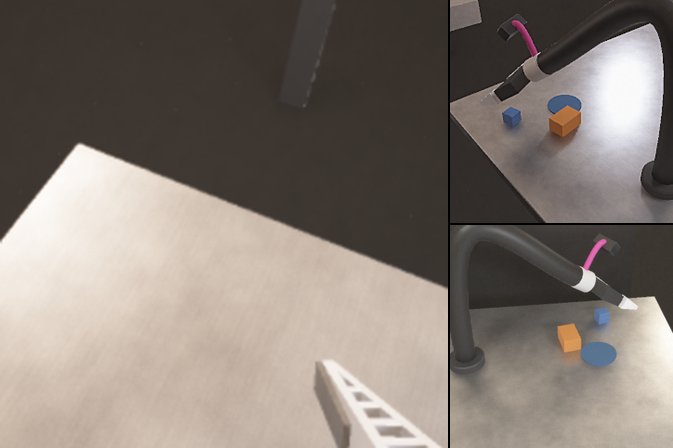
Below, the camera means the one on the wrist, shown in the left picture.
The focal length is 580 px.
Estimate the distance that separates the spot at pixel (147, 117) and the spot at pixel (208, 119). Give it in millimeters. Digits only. 162
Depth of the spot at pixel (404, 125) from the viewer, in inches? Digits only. 63.0
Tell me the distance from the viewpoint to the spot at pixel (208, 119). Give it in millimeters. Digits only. 1545
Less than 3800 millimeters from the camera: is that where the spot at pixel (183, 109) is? Yes.
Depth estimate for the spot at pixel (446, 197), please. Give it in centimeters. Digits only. 146.9
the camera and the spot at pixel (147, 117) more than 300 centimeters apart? No.
